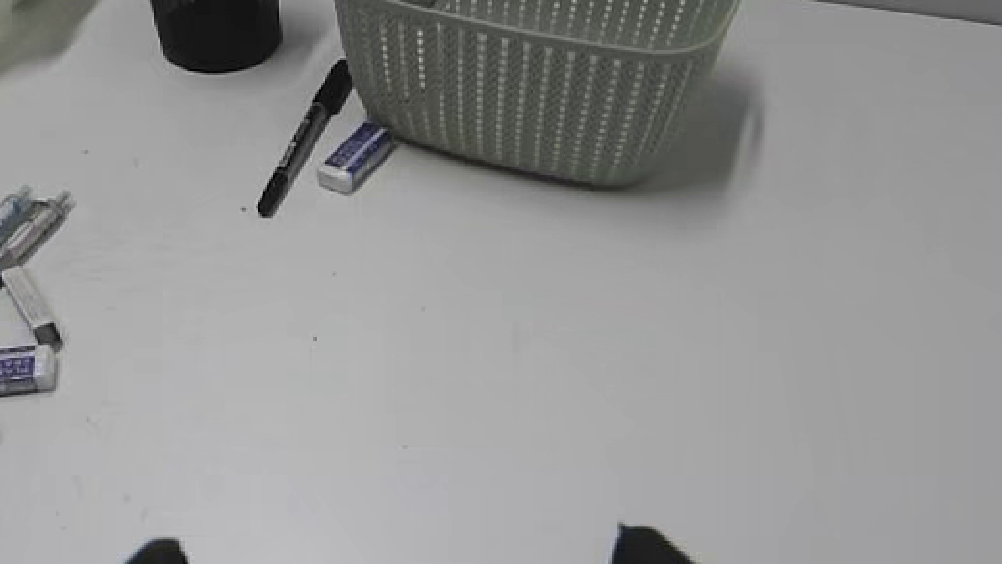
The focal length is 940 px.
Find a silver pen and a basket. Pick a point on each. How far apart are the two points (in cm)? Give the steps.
Silver pen: pixel (49, 214), depth ≈ 49.8 cm
Basket: pixel (556, 79), depth ≈ 46.0 cm
Gap across the image ≈ 26.7 cm
Depth gap = 49.8 - 46.0 = 3.8 cm
Total distance = sqrt(gap across the image^2 + depth gap^2) = sqrt(26.7^2 + 3.8^2) = 27.0 cm
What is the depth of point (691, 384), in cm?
43.0
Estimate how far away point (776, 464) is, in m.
0.402
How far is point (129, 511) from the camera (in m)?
0.392
